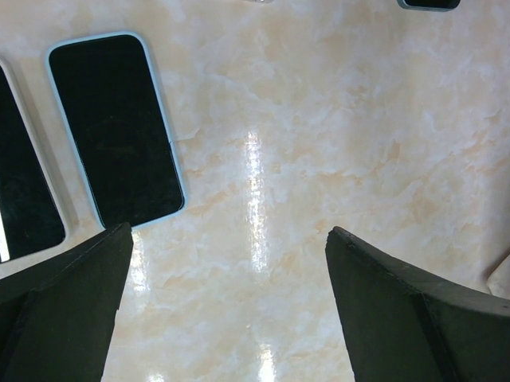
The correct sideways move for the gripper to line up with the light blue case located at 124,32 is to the left.
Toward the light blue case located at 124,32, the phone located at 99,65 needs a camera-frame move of 1.9cm to the right, 2.6cm up and 0.2cm forward.
